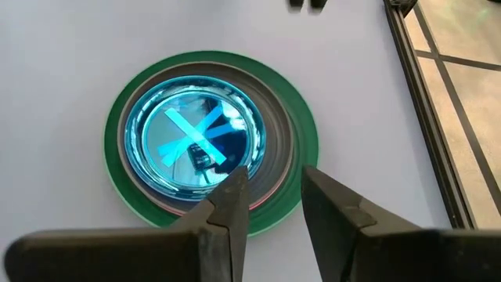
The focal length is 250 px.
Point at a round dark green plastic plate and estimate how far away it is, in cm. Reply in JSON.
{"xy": [275, 208], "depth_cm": 27.4}
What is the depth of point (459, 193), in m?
0.354
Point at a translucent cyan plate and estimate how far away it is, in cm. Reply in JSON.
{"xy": [196, 135], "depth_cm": 31.1}
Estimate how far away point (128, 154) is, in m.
0.278
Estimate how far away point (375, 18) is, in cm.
54.6
